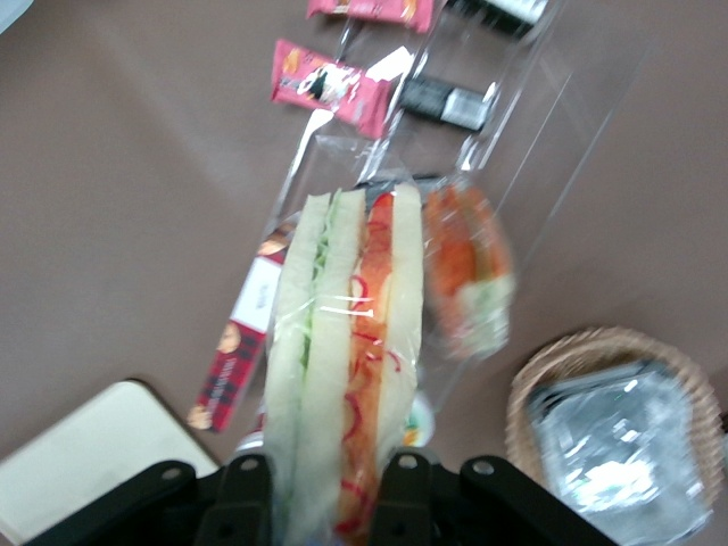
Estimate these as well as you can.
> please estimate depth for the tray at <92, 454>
~644 mm.
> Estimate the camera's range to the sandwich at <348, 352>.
~134 mm.
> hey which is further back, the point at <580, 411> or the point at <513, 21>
The point at <580, 411>.
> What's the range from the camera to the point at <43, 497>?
~673 mm.
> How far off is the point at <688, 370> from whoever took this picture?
~516 mm.
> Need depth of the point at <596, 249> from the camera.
~509 mm.
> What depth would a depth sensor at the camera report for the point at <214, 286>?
~559 mm.
